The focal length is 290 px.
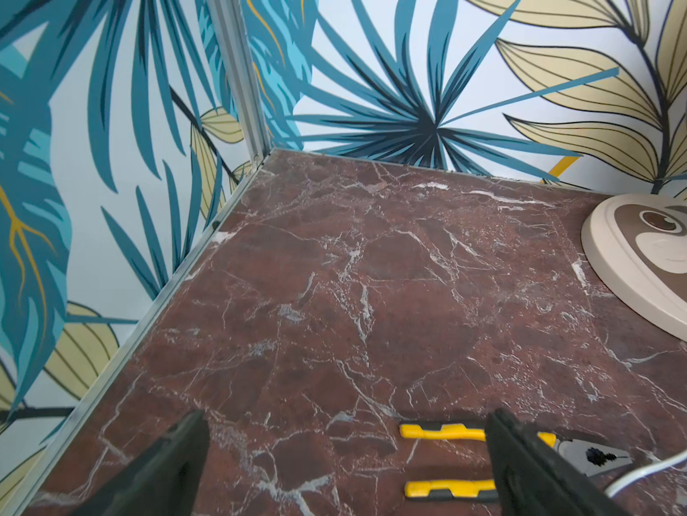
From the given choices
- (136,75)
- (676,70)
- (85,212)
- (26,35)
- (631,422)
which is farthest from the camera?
(676,70)

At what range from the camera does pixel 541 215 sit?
1.339 ft

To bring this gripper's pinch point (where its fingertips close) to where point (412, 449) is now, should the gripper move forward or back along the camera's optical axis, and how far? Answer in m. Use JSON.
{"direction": "forward", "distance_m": 0.145}

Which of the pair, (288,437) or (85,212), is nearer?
(288,437)

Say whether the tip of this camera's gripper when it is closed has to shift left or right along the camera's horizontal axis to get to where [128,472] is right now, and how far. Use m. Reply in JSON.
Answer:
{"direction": "left", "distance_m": 0.051}

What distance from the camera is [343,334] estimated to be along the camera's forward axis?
0.999ft

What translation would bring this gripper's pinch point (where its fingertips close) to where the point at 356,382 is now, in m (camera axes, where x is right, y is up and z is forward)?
(0.012, -0.061, 0.180)

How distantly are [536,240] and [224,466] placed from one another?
422 mm

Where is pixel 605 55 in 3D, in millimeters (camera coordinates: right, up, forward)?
(325, 235, 353)

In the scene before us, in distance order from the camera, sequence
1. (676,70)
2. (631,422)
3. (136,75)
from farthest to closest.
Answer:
(676,70)
(136,75)
(631,422)

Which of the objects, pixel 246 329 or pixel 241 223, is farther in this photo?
pixel 241 223

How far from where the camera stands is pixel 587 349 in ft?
0.952

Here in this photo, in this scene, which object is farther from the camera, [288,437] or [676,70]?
[676,70]

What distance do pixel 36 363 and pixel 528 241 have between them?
0.552 meters

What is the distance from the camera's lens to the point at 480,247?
37.3 centimetres

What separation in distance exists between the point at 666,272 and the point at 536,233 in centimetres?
12.9

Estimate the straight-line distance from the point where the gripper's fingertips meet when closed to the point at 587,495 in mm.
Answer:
62

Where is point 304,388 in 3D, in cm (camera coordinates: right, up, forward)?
(-3.6, -11.5, 27.3)

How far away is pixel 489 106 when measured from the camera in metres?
0.422

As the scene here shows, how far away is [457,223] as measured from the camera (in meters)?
0.401

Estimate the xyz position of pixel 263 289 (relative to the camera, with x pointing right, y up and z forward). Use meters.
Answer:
(-0.094, -0.035, 0.341)

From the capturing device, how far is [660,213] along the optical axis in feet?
1.204

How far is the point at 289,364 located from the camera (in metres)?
0.286

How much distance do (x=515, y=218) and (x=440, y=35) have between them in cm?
25.2

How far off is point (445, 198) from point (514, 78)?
17.1 centimetres

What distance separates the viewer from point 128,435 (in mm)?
251

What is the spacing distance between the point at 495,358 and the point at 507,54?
14.20 inches
